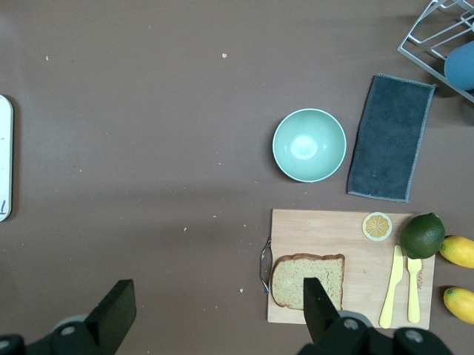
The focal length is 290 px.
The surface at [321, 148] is 1.6 centimetres above the table.
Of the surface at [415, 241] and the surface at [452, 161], the surface at [452, 161] is lower.
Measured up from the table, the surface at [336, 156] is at 3.7 centimetres.
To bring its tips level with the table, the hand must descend 41.1 centimetres.
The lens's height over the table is 57.0 centimetres.
